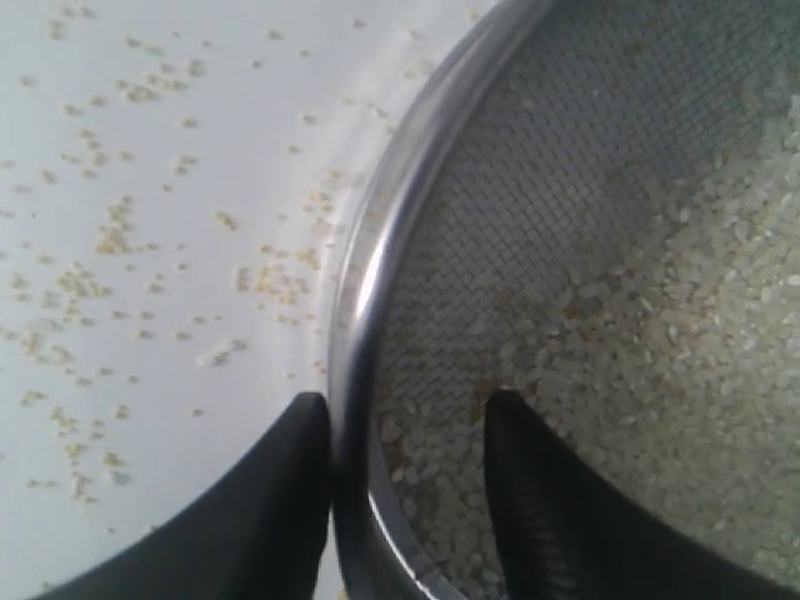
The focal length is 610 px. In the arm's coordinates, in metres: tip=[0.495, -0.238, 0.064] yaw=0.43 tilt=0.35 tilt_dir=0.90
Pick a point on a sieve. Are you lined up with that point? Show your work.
Sieve: pixel (520, 169)
Spot straight below the gripper: (377, 395)
Error right in the image ≈ 0.034 m
Error up in the image ≈ 0.049 m
Image right, in the arm's axes = (cos(yaw), sin(yaw)) = (cos(0.43), sin(0.43)) = (0.909, 0.417)
Image up, in the arm's axes = (-sin(yaw), cos(yaw)) = (-0.417, 0.909)
Move = error right * image right + error up * image up = 0.034 * (0.909, 0.417) + 0.049 * (-0.417, 0.909) = (0.010, 0.059) m
Goal = tip + move = (0.495, -0.238) + (0.010, 0.059) = (0.505, -0.179) m
Distance to move = sqrt(0.010^2 + 0.059^2) = 0.060 m
Lined up (within 0.02 m)? 0.060 >= 0.02, so no
